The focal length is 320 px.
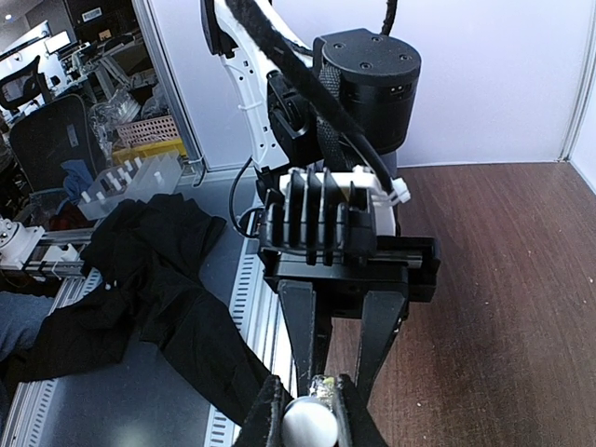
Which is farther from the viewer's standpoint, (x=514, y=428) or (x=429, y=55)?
(x=429, y=55)

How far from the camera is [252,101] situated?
17.15 inches

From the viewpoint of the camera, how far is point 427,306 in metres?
0.449

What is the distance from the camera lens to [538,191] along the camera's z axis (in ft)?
1.894

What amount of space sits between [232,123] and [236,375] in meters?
0.551

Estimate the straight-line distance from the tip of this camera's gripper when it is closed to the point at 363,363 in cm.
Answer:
5.6

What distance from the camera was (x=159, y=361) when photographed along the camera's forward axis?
1.442ft

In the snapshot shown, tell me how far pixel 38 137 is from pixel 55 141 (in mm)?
106

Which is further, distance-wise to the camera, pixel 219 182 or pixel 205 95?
pixel 219 182

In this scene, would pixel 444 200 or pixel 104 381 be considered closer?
pixel 104 381

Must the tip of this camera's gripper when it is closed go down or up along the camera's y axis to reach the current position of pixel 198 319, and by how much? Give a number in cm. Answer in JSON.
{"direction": "down", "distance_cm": 8.4}

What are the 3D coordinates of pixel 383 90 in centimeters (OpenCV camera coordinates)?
(4.2, -6.7, 15.0)

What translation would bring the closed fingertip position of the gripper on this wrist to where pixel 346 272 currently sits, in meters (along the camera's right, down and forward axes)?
(0.021, -0.029, 0.063)

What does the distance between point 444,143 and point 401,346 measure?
1.678 ft

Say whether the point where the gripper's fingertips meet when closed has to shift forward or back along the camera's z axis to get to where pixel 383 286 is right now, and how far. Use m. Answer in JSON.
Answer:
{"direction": "forward", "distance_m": 0.056}

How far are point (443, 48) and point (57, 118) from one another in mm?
1380

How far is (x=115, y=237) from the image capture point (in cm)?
57.8

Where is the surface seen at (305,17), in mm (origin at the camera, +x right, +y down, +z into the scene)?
(7, -394, 524)

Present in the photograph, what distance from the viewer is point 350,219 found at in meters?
0.089

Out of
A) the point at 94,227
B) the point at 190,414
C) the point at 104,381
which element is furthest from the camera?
the point at 94,227

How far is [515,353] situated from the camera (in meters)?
0.362

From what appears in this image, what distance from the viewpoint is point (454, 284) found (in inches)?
18.38

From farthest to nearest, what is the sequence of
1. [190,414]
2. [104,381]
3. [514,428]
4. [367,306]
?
[104,381] > [190,414] > [514,428] > [367,306]

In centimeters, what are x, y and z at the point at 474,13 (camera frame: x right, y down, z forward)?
(35.0, -42.2, 47.9)

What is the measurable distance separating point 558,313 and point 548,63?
56.2 centimetres

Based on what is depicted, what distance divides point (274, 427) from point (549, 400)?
1.531 ft

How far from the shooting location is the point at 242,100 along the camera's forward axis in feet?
1.445
